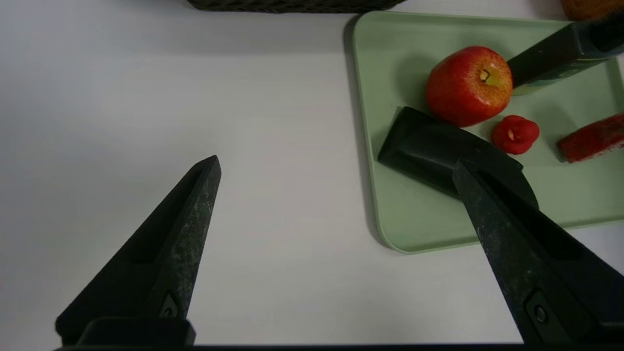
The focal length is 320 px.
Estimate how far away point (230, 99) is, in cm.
31.1
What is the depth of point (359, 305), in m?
0.306
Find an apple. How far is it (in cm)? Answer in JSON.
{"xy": [469, 83], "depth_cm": 29.1}
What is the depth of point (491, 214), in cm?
9.6
